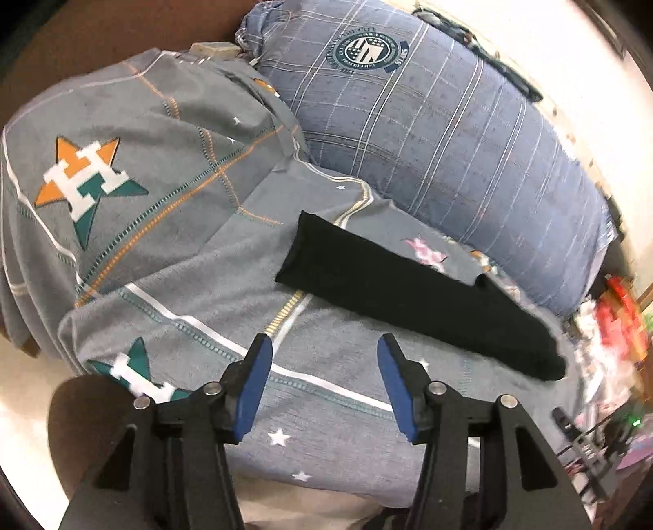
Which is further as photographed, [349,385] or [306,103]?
[306,103]

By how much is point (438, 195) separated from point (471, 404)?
51.5cm

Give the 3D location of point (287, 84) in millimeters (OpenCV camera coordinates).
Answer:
(-77, -388, 403)

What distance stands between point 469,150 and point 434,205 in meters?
0.16

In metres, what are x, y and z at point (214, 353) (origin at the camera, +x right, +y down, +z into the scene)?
(-0.090, 0.065, 0.183)

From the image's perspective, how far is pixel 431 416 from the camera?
6.6 centimetres

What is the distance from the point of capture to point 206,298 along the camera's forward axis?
0.670ft

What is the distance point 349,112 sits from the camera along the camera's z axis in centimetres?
42.6

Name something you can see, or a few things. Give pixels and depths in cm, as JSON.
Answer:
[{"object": "bed", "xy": [347, 412], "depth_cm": 19.6}]

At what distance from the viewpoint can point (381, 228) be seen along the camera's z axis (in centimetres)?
39.2

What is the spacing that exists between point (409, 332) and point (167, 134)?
334mm

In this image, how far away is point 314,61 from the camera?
14.93 inches

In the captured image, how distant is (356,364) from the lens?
0.731 ft

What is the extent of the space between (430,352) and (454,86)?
1.742ft

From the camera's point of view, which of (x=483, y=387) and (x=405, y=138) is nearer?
(x=483, y=387)

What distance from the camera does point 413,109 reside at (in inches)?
16.15

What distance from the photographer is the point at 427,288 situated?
297 millimetres

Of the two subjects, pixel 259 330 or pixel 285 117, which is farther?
pixel 285 117
